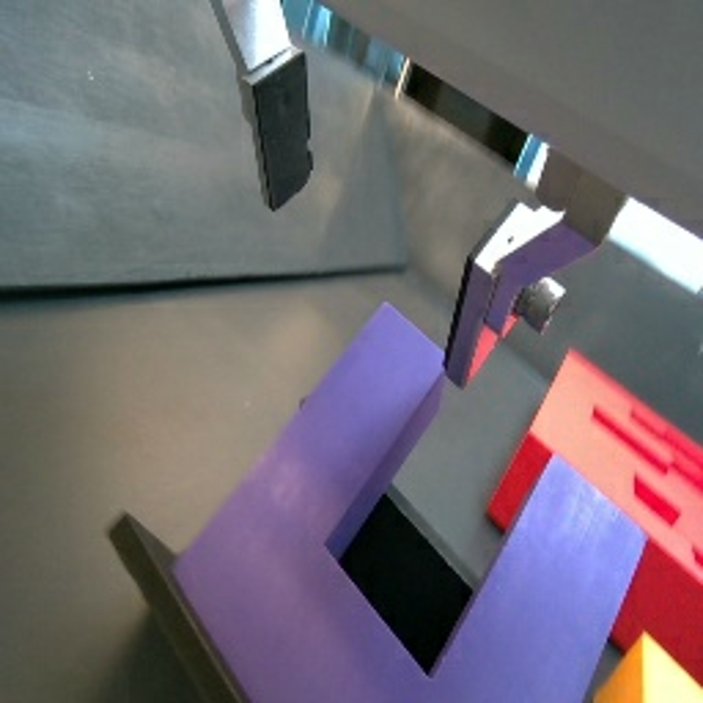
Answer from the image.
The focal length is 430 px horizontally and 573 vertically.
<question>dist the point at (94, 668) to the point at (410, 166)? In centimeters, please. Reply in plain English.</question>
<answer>The real-world distance between the point at (94, 668) and the point at (410, 166) is approximately 56.5 centimetres.</answer>
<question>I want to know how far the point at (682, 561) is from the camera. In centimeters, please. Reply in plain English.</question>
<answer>By my estimate, the point at (682, 561) is 22.0 centimetres from the camera.</answer>
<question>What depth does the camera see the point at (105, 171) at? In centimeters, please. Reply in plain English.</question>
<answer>The point at (105, 171) has a depth from the camera of 26.7 centimetres.</answer>
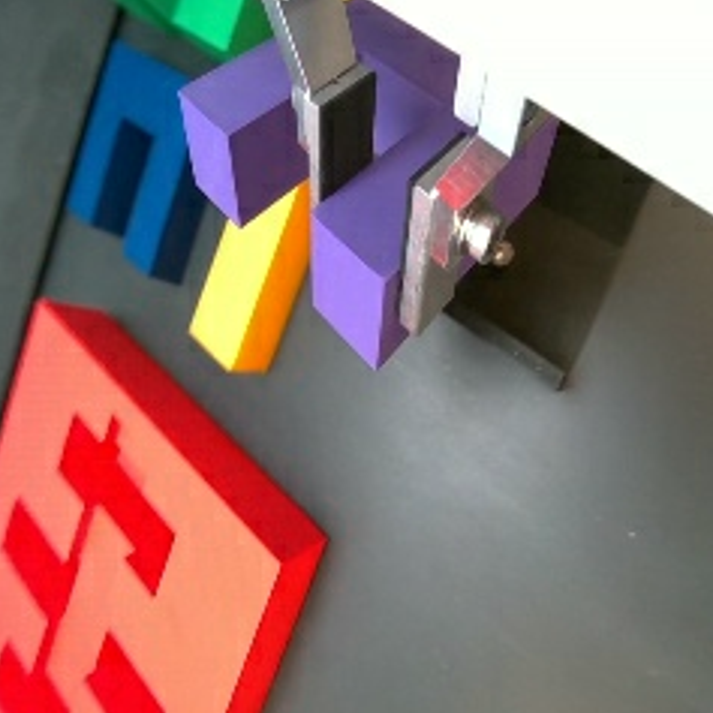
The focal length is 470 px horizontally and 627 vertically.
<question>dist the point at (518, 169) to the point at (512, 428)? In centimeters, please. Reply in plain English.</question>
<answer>The real-world distance between the point at (518, 169) and the point at (512, 428) is approximately 10.8 centimetres.</answer>
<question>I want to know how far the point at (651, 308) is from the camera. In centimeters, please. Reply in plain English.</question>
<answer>By my estimate, the point at (651, 308) is 22.0 centimetres from the camera.</answer>
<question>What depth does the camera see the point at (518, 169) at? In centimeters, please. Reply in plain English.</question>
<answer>The point at (518, 169) has a depth from the camera of 17.1 centimetres.</answer>
